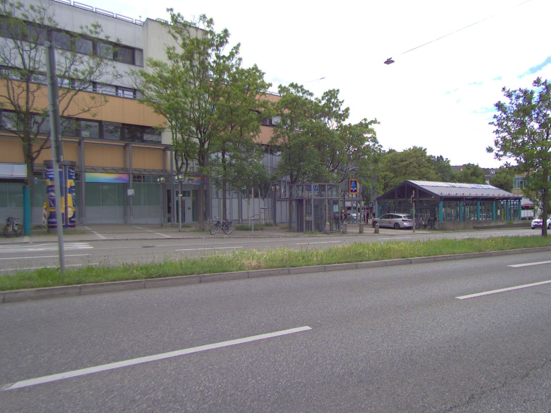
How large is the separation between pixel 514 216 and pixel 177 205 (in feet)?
126

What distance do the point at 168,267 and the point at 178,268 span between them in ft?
0.68

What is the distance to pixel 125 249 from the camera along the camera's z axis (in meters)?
13.6

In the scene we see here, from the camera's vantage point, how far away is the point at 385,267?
27.7ft

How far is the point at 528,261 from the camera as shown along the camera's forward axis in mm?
9558

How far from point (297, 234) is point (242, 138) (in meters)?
8.30

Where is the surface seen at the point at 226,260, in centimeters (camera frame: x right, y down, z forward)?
(-109, 117, 776)

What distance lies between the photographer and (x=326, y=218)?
25.8 m

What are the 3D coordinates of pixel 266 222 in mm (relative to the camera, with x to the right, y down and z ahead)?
(-829, 1471, 33158)

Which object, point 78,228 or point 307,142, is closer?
point 78,228

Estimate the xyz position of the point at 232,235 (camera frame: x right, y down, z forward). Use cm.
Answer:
(-261, 172, 2130)

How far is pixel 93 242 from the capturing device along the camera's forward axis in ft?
55.7

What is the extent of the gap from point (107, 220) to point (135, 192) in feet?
10.5

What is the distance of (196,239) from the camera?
19.1m

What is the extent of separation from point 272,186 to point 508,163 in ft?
73.4

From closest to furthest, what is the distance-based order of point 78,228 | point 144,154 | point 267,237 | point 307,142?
point 267,237 < point 78,228 < point 307,142 < point 144,154

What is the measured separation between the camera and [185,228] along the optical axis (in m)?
24.4

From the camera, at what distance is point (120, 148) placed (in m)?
31.1

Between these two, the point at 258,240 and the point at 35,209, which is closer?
the point at 258,240

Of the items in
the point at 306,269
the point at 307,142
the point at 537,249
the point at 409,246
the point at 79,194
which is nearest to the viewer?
the point at 306,269

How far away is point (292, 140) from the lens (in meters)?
26.7

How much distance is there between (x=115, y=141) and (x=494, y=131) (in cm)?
2862

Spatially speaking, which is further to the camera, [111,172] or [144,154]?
[144,154]
